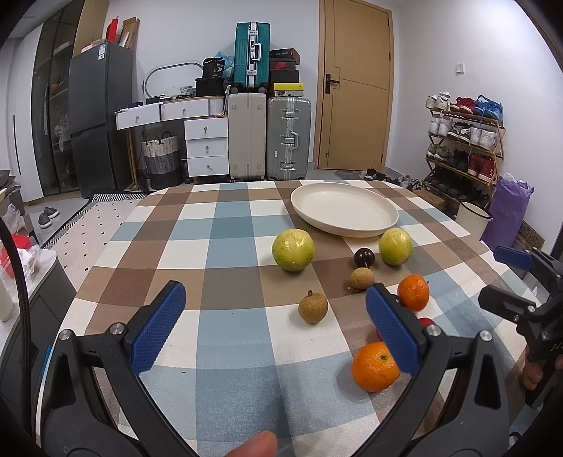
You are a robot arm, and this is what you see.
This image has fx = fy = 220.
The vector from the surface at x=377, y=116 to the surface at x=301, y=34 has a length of 1.25 metres.
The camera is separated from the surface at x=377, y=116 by 2.09 metres.
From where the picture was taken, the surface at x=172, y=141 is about 1.57 metres away.
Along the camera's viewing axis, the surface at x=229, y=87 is 1.44 metres out.
